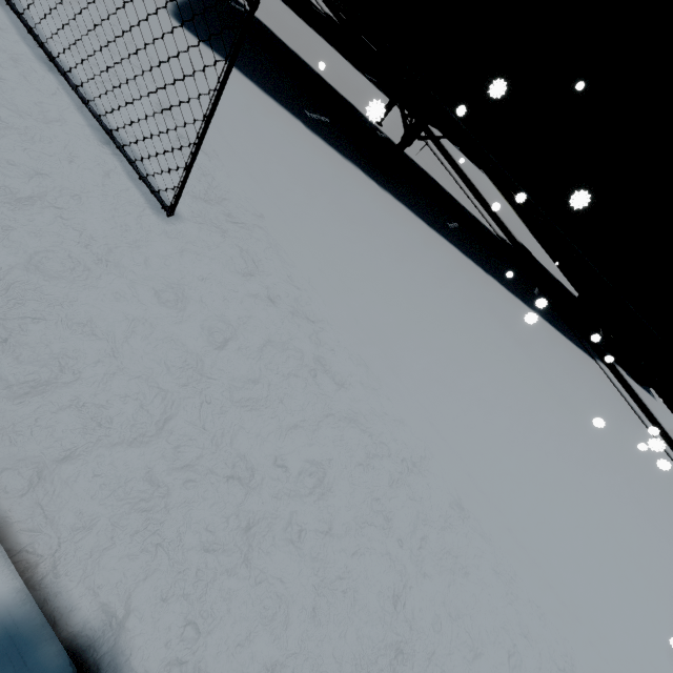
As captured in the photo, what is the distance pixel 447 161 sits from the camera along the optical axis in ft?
33.1

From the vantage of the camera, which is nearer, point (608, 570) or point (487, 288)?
point (608, 570)

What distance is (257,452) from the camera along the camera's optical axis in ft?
6.57

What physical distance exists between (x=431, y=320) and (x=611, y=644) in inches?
151

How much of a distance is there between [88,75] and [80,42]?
44 centimetres

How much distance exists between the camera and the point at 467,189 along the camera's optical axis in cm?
993

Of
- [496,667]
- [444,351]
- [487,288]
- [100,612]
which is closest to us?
[100,612]

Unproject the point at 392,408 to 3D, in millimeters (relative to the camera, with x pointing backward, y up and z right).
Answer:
(-3084, -660, 516)

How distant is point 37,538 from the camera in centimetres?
130

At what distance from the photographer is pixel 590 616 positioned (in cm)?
343

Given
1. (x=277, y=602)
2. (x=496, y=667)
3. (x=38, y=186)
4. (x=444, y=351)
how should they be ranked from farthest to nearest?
(x=444, y=351)
(x=496, y=667)
(x=38, y=186)
(x=277, y=602)

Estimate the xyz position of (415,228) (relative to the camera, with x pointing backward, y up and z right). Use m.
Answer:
(-5.85, 1.87, 1.38)

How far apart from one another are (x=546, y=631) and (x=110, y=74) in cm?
596

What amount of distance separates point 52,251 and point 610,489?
24.9 feet

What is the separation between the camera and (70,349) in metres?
1.69

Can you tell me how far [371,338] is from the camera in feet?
11.5

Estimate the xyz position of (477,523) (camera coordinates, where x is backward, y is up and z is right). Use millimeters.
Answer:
(-3047, -1690, 1281)

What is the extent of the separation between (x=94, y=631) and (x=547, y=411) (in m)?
6.02

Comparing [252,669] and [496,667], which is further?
[496,667]

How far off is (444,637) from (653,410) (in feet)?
36.0

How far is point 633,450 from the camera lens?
7.37 metres

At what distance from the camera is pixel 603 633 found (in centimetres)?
343

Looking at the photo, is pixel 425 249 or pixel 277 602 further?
pixel 425 249
